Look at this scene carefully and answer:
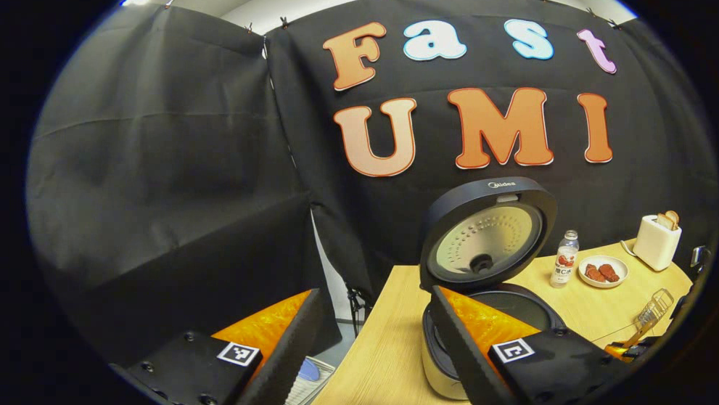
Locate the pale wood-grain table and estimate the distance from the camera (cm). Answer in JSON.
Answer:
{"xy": [376, 368], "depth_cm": 37.8}

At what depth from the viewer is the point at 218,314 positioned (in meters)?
0.513

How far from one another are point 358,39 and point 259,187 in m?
0.783

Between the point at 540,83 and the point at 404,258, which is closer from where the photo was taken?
the point at 540,83

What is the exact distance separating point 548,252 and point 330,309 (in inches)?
46.12

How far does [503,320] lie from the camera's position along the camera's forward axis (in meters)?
0.089

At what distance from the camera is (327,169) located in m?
1.005

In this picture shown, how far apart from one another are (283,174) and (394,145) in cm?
47.1

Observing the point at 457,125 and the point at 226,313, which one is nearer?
the point at 226,313

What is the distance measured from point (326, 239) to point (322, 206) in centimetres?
18.6

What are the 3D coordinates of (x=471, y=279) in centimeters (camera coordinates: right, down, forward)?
(19.8, 15.9, 35.8)

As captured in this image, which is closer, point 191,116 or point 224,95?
point 191,116

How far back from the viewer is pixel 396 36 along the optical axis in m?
0.672

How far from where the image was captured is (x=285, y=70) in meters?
0.891

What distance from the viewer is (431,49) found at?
25.28 inches

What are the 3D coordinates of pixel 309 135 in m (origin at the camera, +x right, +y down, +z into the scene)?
(-0.222, -0.331, 0.960)

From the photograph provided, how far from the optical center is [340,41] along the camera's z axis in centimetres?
75.4

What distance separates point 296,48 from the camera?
84.1 cm
